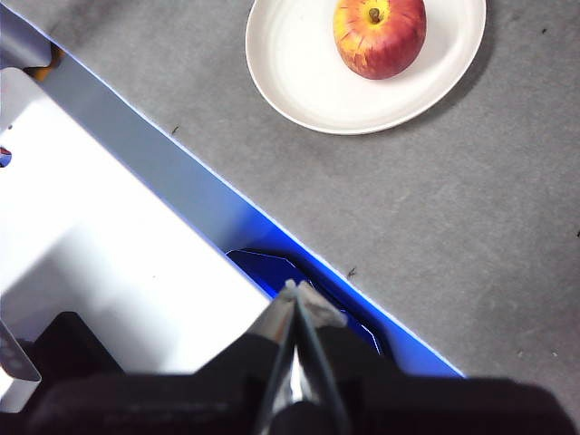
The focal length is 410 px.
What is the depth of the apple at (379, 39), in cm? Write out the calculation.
Real size ~ 6.6 cm
Edges: (334, 39), (423, 39)
Apparent size = 423 - 334 = 89 px
Distance = focal length * real size / apparent size = 410 * 6.6 / 89 = 30.4 cm
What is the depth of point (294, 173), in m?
0.35
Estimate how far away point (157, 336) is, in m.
0.35
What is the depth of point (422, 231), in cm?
31.6
